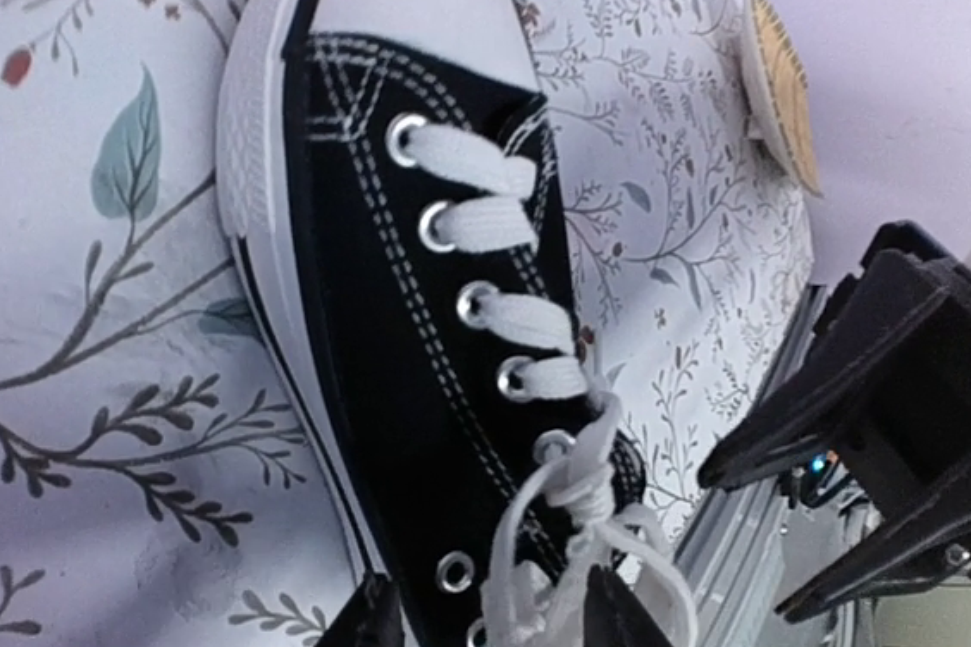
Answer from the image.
does the gripper need to shift right to line up with the shoe at <395, 217>
True or false? false
In the picture from the camera on the wrist, what's the up/down difference between the shoe at <395, 217> and the gripper's direction line in millimeters? 56 up
Say the depth of the shoe at <395, 217>. (in millimeters) 103
